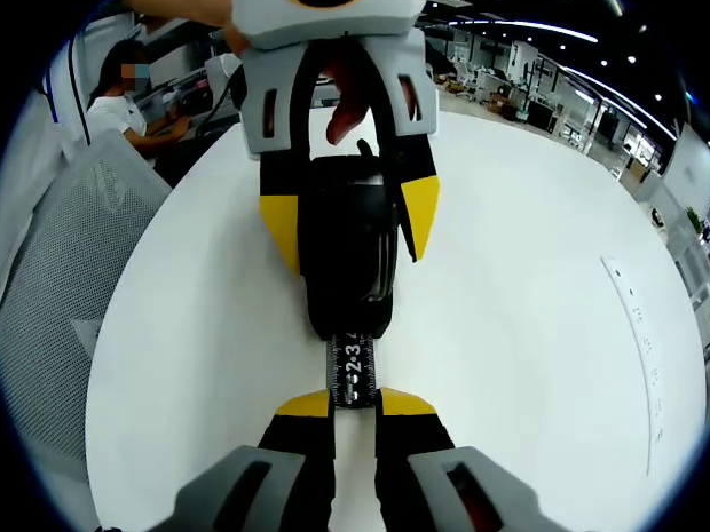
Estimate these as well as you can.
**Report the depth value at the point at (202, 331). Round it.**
The point at (202, 331) sits about 14 cm away.

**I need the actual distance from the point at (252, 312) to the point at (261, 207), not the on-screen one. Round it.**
8 cm

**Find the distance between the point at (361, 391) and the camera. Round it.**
Estimated at 11 cm.

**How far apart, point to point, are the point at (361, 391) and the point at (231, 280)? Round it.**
The distance is about 13 cm.

